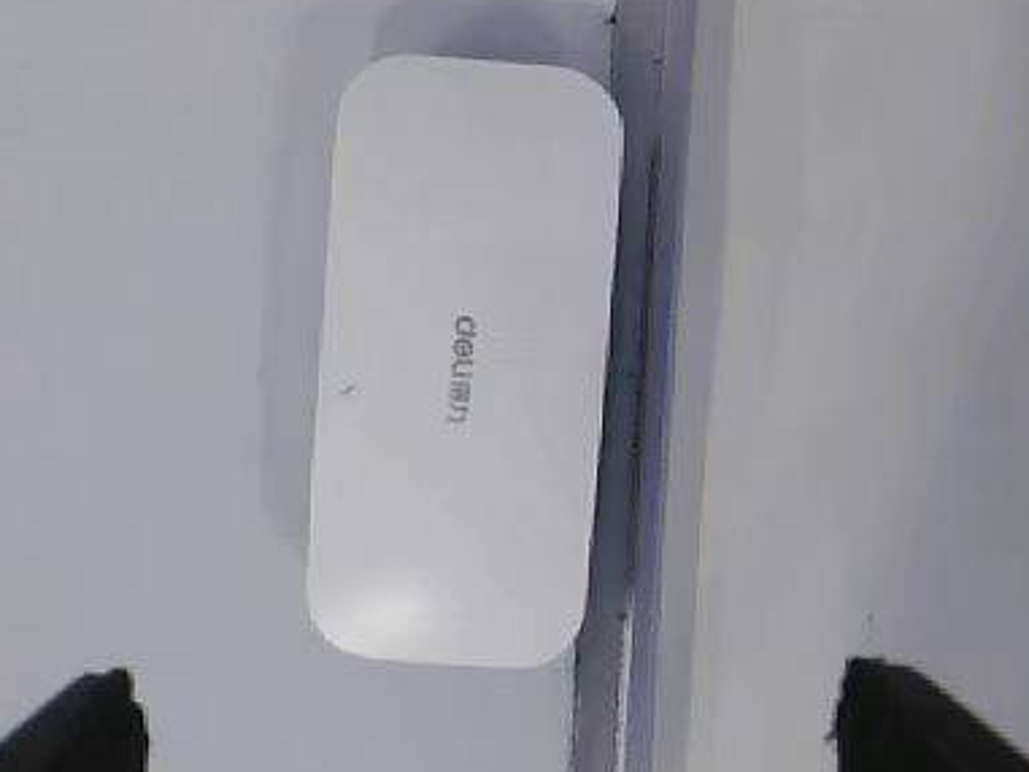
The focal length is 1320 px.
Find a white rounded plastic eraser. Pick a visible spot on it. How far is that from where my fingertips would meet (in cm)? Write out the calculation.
Where the fingertips would meet: pixel (487, 752), depth ~ 12.1 cm
White rounded plastic eraser: pixel (473, 166), depth ~ 28.1 cm
Forward = object depth - fingertip depth = 28.1 - 12.1 = 16.0 cm
Right of the fingertips ~ -0.4 cm
Down from the fingertips ~ -9.1 cm
Distance = sqrt(forward**2 + right**2 + down**2) = sqrt(16.0**2 + (-0.4)**2 + (-9.1)**2) = 18.4 cm
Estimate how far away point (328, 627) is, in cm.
29.1
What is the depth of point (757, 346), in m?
0.320
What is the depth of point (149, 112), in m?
0.312
